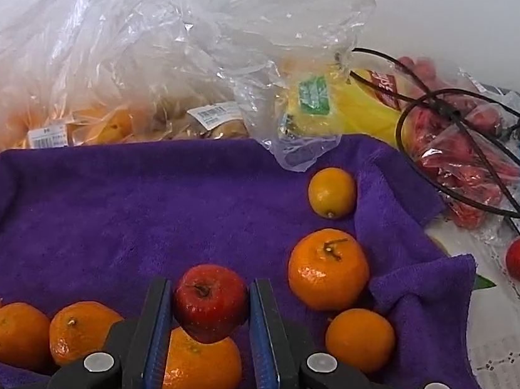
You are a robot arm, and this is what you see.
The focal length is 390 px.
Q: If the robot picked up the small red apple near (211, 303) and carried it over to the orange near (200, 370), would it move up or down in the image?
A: down
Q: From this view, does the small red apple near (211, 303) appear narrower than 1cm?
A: nope
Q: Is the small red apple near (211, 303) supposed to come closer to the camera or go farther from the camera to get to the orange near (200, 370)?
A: farther
